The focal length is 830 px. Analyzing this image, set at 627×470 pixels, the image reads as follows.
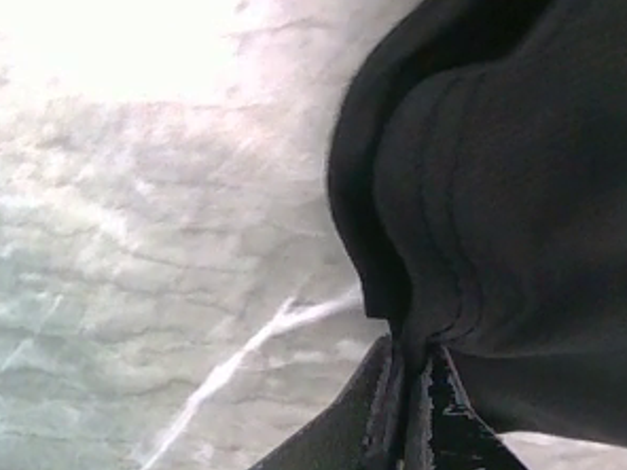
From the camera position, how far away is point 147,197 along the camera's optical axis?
147mm

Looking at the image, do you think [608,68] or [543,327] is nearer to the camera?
[608,68]

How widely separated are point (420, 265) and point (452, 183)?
0.017 metres

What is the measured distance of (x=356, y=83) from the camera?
13.5 centimetres

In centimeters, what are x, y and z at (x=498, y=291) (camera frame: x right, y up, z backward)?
(3.5, -1.1, -15.4)

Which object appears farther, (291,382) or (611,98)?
(291,382)

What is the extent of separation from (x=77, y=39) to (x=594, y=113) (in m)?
0.084

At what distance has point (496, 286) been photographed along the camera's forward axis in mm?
154

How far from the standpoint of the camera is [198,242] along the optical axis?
0.497 feet

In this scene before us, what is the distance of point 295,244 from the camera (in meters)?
0.151

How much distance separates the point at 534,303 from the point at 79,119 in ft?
0.283

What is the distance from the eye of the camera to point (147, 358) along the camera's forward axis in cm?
16.5

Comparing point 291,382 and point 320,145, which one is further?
point 291,382

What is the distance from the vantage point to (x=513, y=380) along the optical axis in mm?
165

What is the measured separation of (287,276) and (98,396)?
47 mm

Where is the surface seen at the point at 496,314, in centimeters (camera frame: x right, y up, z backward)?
(3.5, -1.5, -15.6)

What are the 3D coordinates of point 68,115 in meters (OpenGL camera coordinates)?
(-0.038, 0.019, -0.139)

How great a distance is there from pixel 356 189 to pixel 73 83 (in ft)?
0.156

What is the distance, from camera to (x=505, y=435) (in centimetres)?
17.5

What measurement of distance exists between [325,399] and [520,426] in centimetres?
4.2

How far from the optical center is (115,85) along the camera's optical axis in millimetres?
136
